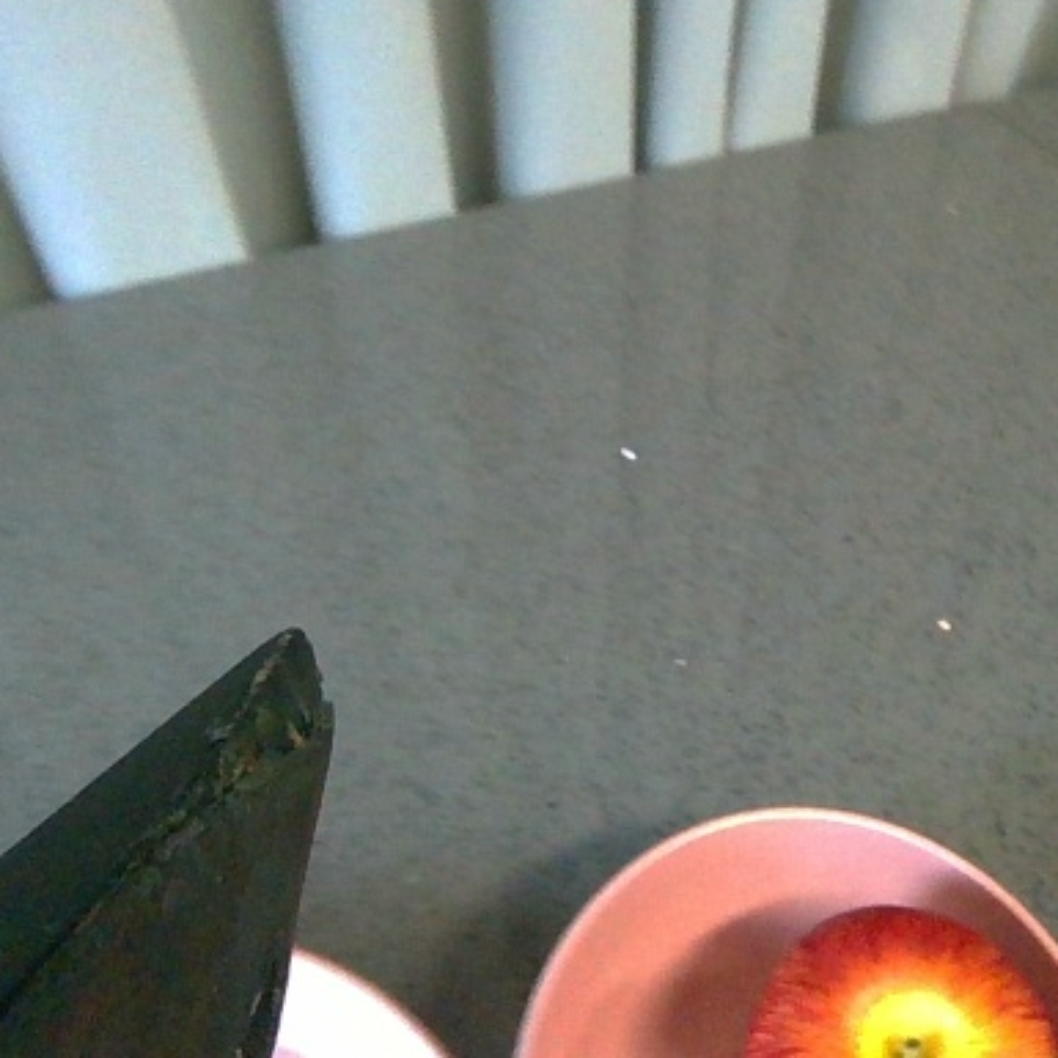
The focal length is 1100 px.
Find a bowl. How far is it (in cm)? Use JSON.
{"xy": [663, 952], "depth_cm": 26.9}
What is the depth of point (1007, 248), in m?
0.60
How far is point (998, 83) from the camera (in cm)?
73.1
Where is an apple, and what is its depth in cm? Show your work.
Pixel: (902, 996)
Opposite edges: (770, 982), (1029, 982)
Span in the image = 1029 - 770 = 259 px
Actual span ≈ 5.6 cm
Distance from the camera = focal length × actual span / span in the image = 1100 × 5.6 / 259 = 23.8 cm
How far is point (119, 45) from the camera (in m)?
0.45
